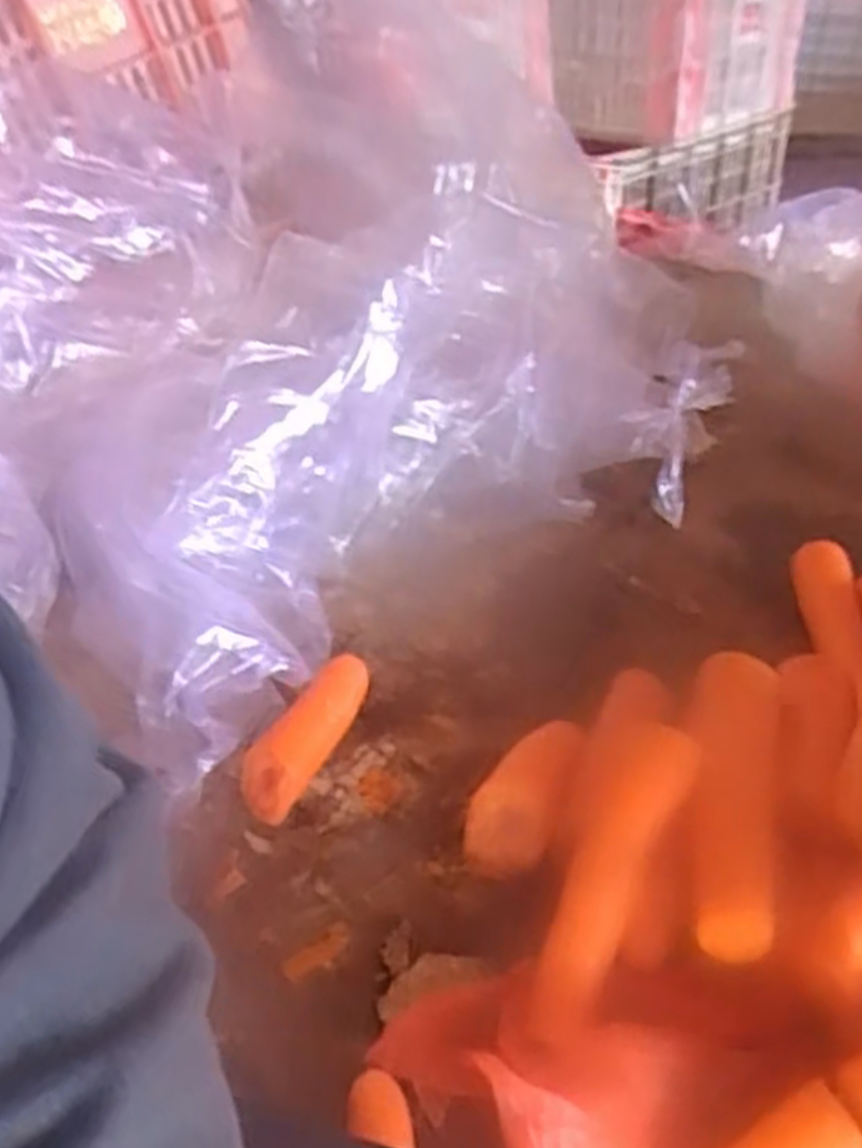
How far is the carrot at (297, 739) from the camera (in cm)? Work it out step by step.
Endpoints: (361, 659), (249, 811)
Real size ≈ 10.8 cm
Size in pixels = √((361 − 249)² + (811 − 659)²) = 189 px
Focal length ≈ 1160 px
Depth = focal length × real size / size in pixels = 1160 × 10.8 / 189 = 66.3 cm
